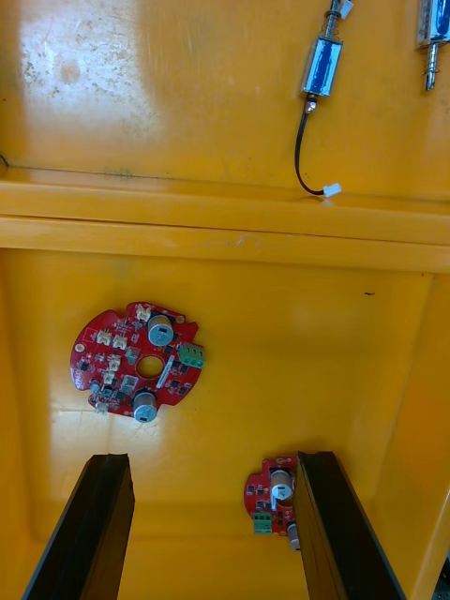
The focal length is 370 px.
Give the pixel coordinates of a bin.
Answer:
[282,309]

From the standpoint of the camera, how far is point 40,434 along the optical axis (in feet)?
0.94

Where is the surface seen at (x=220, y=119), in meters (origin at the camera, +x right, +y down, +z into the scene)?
(0.003, -0.104, 0.224)

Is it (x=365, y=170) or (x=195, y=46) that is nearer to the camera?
(x=195, y=46)

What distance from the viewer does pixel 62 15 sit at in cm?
20.1

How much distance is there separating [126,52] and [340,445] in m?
0.33

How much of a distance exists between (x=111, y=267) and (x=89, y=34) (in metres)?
0.14

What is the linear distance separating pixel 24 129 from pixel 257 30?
0.15 metres

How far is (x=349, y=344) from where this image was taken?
0.914 ft

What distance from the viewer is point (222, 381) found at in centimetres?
28.0

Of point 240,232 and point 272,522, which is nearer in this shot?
point 240,232

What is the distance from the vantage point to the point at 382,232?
0.19m

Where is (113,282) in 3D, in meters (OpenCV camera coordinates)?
(-0.069, -0.006, 0.249)

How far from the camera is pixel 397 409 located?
0.30 metres

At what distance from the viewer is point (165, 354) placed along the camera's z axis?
0.26m

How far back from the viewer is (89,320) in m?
0.26

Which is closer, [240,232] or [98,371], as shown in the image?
[240,232]

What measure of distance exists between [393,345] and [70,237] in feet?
0.79
